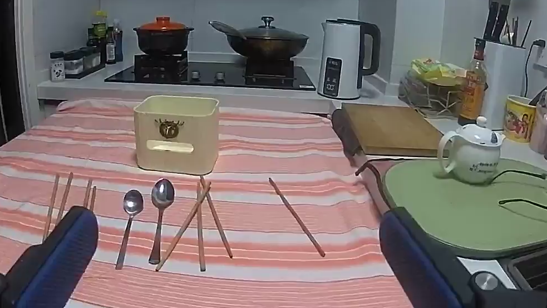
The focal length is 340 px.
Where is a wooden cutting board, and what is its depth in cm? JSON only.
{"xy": [383, 129], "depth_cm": 73.0}
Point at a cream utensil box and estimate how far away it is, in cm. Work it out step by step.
Location: (176, 129)
Edge pixels: (135, 134), (217, 135)
Span in pixels = sqrt((217 - 135)**2 + (135 - 134)**2) = 82 px
Physical span ~ 16.7 cm
Distance from the camera = focal length * physical span / span in pixels = 340 * 16.7 / 82 = 69.2 cm
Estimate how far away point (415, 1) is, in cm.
102.2
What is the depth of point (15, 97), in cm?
105.8
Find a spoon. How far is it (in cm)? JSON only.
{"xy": [164, 192], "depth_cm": 57.8}
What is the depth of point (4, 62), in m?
1.020
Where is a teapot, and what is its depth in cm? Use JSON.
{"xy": [473, 159], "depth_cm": 46.5}
